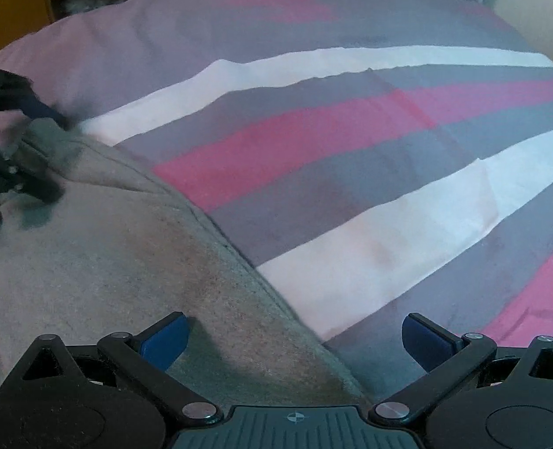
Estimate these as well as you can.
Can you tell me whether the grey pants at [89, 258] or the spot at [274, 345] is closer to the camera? spot at [274, 345]
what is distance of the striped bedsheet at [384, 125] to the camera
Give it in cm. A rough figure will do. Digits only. 23
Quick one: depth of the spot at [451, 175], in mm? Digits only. 205
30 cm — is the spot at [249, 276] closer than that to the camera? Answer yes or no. yes
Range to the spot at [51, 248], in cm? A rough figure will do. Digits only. 16
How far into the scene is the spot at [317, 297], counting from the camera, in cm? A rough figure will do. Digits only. 15
